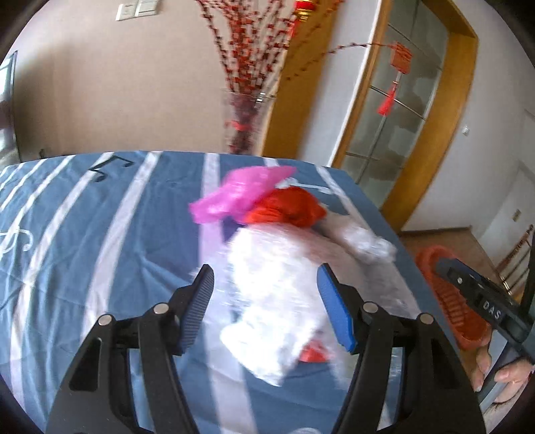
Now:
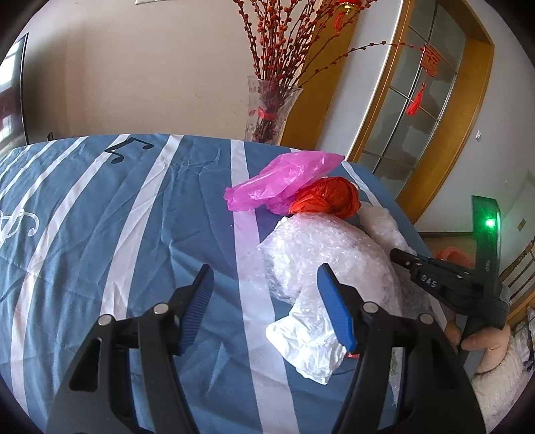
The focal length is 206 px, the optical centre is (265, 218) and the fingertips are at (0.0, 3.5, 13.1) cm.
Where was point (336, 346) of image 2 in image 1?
[287, 351]
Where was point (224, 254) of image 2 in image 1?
[189, 263]
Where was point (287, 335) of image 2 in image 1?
[241, 338]
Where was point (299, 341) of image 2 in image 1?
[251, 344]
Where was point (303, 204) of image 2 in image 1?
[255, 216]
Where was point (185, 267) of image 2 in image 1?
[154, 276]
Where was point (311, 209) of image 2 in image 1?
[265, 219]
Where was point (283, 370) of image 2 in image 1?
[237, 370]
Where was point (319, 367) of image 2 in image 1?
[270, 370]
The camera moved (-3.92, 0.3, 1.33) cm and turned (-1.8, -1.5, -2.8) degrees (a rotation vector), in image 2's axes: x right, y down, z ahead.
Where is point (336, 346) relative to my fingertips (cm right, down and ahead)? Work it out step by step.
In image 1: (287, 351)
Lens distortion: too large to triangulate
Estimated depth ~ 12.5 cm
Right of the camera ~ 5.3 cm
Down from the camera ~ 9.6 cm
From the fingertips = (right, down, depth) - fingertips = (5.3, 9.6, 12.5) - (0.0, 3.5, 13.1) = (5.3, 6.1, -0.6) cm
Between the fingers? no
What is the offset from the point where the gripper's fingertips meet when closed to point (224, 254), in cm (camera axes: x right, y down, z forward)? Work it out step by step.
In image 1: (189, 263)
Lens distortion: too large to triangulate
Estimated depth ~ 20.5 cm
Right of the camera ~ -4.2 cm
Down from the camera ~ 3.7 cm
From the fingertips = (right, down, depth) - fingertips = (-4.2, 3.7, 20.5) - (0.0, 3.5, 13.1) = (-4.2, 0.2, 7.4) cm
Between the fingers? no
